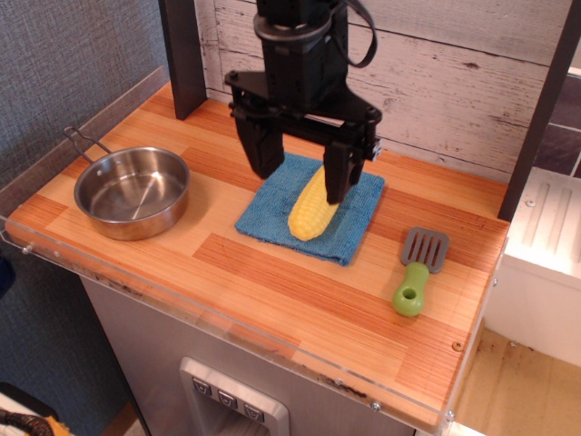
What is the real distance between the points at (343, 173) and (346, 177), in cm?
0.4
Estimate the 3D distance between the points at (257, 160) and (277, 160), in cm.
2.4
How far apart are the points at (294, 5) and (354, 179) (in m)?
0.12
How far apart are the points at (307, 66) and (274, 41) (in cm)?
2.3
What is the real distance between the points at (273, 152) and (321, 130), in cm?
5.5
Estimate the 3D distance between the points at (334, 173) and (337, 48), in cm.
7.0
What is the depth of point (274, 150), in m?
0.36
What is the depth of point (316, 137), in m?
0.32
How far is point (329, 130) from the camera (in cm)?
31.8
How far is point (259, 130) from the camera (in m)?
0.34
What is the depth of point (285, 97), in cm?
30.6
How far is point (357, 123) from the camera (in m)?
0.31
